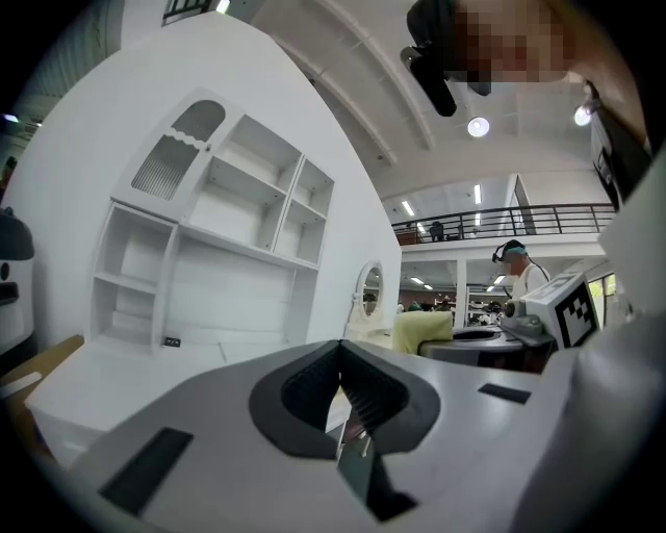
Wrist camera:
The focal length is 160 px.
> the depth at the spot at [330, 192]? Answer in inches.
39.8 in.
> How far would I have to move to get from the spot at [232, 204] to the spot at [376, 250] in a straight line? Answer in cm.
160.0 cm.
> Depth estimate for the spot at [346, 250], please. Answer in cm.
148.3 cm.
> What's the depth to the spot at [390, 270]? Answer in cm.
224.8 cm.
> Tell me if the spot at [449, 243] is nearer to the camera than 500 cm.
Yes.
